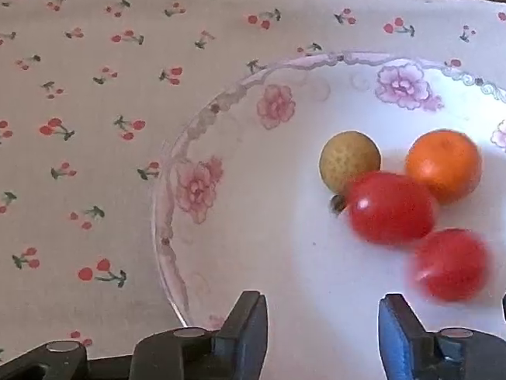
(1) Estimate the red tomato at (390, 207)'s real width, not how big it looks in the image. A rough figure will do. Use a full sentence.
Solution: The real-world width of the red tomato at (390, 207) is close to 3 cm.
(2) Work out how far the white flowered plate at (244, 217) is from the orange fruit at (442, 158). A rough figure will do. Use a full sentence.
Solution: The segment joining the white flowered plate at (244, 217) and the orange fruit at (442, 158) has a length of 8 cm.
